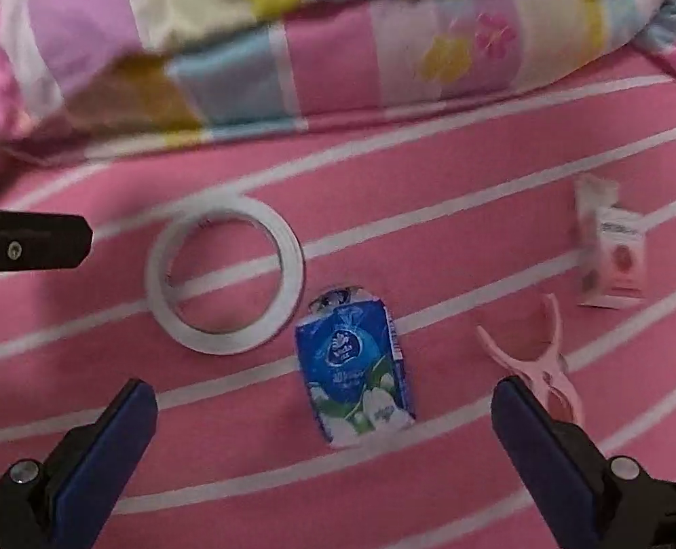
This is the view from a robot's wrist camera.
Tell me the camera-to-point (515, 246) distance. 26.1 cm
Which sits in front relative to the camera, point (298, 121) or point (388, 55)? point (388, 55)
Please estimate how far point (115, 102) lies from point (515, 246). 29.1 cm
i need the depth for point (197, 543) 20.8 cm
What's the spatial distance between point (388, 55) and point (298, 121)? 8.0 cm
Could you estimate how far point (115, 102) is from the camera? 24.2 cm
